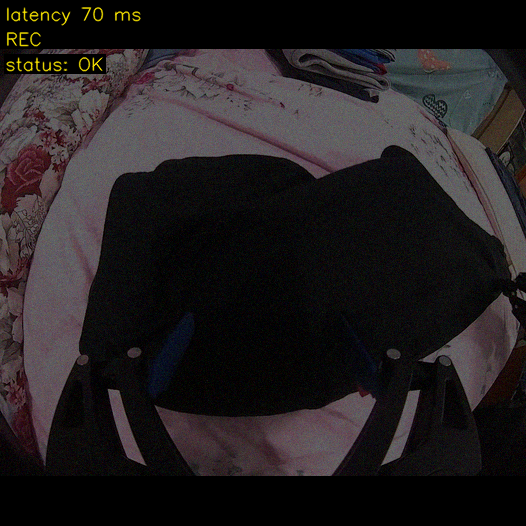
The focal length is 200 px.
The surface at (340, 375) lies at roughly 4.0 inches from the camera.
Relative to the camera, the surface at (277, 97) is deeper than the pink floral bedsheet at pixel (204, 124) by 1.8 inches.
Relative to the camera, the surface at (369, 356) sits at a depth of 2.7 inches.
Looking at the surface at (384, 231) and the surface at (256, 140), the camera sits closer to the surface at (384, 231).
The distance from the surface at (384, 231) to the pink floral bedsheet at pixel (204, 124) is 8.9 inches.
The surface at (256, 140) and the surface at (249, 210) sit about 5.3 inches from each other.
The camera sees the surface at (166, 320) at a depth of 4.0 inches.
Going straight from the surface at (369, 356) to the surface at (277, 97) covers 13.6 inches.
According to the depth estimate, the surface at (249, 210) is 4.7 inches from the camera.
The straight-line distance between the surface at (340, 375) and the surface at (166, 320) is 4.3 inches.
